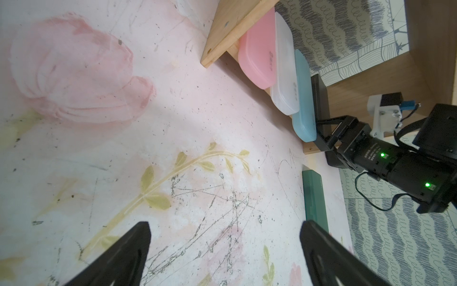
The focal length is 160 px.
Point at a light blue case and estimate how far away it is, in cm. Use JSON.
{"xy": [303, 118], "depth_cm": 31.1}
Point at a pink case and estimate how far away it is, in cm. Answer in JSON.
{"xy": [257, 42], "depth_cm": 24.6}
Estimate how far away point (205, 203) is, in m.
0.22
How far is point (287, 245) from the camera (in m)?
0.32
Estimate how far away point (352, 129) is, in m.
0.30
